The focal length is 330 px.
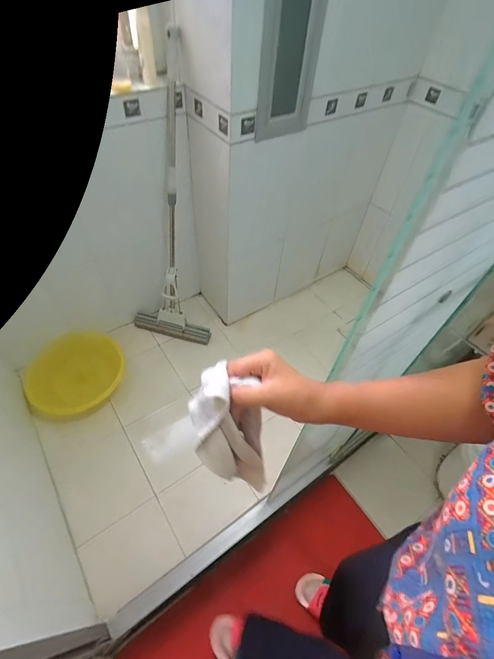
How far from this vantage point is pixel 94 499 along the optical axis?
1.160 meters

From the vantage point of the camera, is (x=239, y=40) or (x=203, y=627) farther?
(x=203, y=627)

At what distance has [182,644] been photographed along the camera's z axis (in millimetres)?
984

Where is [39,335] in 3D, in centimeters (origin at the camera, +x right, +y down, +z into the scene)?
(-94.1, 2.6, 150.6)

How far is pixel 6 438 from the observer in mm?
1239

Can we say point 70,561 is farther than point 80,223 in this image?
No

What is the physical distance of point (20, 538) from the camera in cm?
101.7

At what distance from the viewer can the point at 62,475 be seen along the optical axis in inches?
46.58

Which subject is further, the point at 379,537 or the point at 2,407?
the point at 2,407

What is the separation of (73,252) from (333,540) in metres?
1.518

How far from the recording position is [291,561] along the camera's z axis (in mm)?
1159

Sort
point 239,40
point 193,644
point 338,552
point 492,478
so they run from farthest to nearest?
point 338,552 > point 193,644 > point 239,40 > point 492,478

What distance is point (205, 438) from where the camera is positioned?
1.199ft

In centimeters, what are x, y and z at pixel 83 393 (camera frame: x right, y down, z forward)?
(-66.3, 26.1, 135.2)

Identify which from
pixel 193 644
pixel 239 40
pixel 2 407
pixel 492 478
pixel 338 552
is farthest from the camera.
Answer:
pixel 2 407

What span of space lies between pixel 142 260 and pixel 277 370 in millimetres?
1268

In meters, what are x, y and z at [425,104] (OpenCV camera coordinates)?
(0.706, -0.887, 1.310)

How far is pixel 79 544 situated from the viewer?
42.18 inches

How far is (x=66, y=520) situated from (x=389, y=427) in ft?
3.871

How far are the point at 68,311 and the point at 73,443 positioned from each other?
616 mm

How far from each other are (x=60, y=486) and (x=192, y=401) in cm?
108.1

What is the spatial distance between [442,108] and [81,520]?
1.955 meters

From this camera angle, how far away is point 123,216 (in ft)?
4.598
